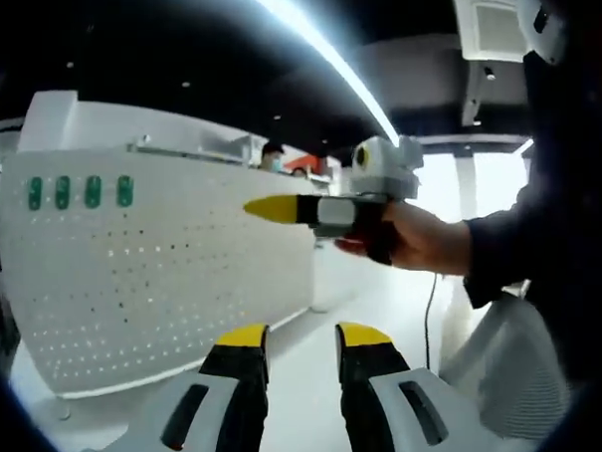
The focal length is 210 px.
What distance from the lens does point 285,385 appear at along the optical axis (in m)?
0.271

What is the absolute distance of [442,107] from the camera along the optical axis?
2751mm

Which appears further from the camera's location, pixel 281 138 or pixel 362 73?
pixel 281 138

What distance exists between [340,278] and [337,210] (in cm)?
74.4

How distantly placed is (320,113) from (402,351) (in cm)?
358.0

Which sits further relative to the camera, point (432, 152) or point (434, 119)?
point (432, 152)

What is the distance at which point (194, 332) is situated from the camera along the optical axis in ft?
0.995

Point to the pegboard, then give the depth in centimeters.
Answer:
[168,271], 27.5 centimeters

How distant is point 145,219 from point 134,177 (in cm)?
6.3

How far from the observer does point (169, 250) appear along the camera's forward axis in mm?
278

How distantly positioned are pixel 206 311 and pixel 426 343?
436 mm

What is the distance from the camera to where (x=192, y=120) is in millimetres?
2350

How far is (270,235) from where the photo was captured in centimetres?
46.0

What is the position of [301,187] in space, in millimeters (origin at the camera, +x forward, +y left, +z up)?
(551, 0, 100)

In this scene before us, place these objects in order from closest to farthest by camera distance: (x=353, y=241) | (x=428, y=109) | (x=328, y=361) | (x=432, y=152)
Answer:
(x=353, y=241), (x=328, y=361), (x=428, y=109), (x=432, y=152)

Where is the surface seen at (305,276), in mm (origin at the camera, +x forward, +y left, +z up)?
(574, -14, -139)

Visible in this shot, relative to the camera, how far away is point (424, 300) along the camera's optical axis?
55.5 cm

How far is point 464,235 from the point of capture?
0.182m
